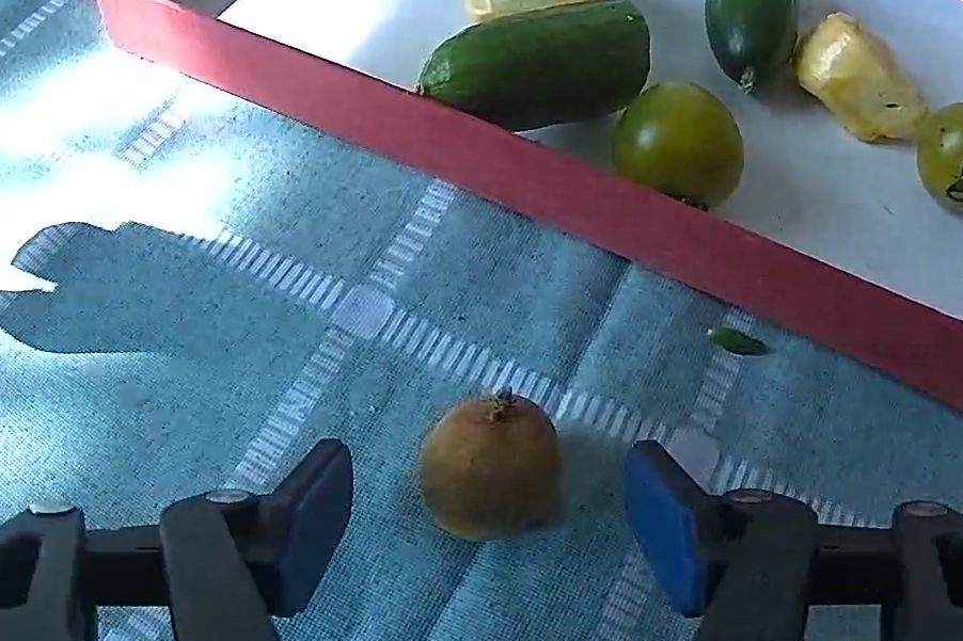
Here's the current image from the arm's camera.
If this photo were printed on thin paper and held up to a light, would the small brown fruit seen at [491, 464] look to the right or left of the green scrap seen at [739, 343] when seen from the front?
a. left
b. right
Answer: a.
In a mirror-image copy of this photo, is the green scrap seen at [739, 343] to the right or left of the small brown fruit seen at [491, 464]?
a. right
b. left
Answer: b.
